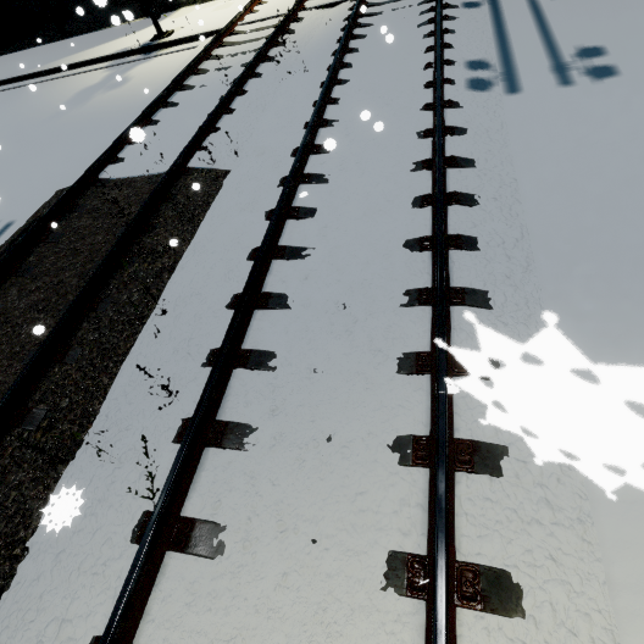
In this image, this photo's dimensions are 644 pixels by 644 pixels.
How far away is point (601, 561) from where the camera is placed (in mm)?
2463

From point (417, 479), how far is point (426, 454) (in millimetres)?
195

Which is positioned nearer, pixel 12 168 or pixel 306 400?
pixel 306 400

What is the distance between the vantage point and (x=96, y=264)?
590cm

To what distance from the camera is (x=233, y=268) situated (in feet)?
16.3

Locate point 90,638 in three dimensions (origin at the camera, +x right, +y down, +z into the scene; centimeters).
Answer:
(-161, 220, 279)

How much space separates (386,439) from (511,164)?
4174 mm

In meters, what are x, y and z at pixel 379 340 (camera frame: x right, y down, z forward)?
(0.56, 0.18, 3.76)

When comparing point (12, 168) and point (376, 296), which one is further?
point (12, 168)

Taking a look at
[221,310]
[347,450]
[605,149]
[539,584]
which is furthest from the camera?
[605,149]

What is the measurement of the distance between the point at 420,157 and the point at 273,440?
4.37 meters

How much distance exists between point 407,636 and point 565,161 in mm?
5439

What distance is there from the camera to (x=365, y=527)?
2805 mm

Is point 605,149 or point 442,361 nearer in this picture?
point 442,361

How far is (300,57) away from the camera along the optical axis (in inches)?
374

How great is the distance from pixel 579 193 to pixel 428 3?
798cm

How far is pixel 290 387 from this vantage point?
12.1ft

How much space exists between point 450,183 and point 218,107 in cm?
567

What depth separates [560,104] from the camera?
581 cm

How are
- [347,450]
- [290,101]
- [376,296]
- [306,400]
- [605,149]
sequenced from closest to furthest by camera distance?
[347,450] < [306,400] < [376,296] < [605,149] < [290,101]

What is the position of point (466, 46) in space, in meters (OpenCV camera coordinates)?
(2.84, -5.40, 7.52)

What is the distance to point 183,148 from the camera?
7.28m

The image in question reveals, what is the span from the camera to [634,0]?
290 inches
